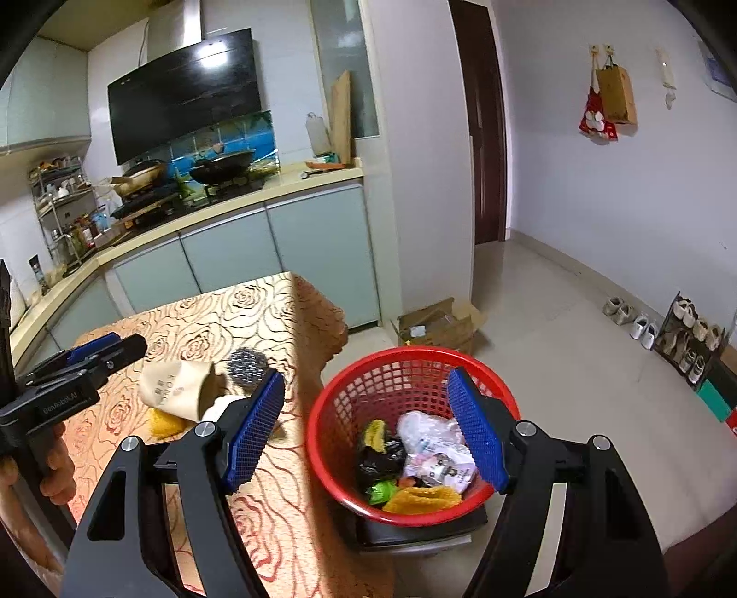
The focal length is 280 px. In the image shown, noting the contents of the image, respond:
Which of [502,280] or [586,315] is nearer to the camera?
[586,315]

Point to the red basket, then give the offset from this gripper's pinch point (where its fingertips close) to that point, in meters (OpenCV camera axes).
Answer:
(350, 400), offset (-0.020, 0.080, 0.191)

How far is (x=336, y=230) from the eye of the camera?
1109 mm

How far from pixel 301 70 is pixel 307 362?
1.553 m

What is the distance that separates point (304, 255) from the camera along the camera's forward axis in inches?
43.95

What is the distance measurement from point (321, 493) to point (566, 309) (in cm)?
161.5

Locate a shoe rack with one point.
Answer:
(691, 336)

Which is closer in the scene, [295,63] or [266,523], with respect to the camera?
[266,523]

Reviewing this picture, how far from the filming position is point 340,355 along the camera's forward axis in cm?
131.6

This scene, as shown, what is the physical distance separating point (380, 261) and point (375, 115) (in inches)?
23.05

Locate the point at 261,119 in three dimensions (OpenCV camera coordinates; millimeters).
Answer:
(-557, -979, 1213)

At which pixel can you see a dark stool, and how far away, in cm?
(414, 534), 28.1 cm

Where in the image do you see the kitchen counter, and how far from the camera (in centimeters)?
[221,207], 91.3 centimeters

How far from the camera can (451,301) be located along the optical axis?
3.671ft

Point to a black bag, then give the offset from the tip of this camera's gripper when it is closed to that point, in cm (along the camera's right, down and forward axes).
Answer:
(380, 460), offset (1.6, 15.6, 17.6)

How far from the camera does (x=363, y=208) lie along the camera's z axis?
109.7 centimetres

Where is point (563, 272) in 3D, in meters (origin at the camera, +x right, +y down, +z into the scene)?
(1.378, -0.208, 1.626)

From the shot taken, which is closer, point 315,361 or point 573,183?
point 315,361

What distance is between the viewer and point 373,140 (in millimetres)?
813

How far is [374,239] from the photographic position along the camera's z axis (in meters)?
1.126

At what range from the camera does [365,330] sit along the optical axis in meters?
1.440

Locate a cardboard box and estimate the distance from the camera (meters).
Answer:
(437, 322), 1.064 meters

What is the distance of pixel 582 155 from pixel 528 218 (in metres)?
0.759
